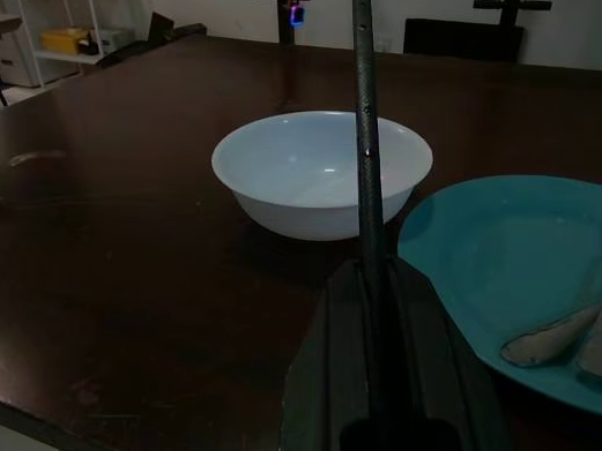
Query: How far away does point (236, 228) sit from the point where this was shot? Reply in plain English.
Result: Roughly 313 mm.
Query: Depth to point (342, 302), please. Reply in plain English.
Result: It's about 84 mm away.
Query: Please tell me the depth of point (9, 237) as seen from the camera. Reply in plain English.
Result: 323 mm.
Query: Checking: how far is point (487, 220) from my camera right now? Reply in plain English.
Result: About 297 mm from the camera.
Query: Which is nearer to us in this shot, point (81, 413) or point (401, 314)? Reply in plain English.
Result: Going with point (401, 314).
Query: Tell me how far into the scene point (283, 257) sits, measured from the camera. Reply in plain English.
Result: Somewhere near 285 mm.
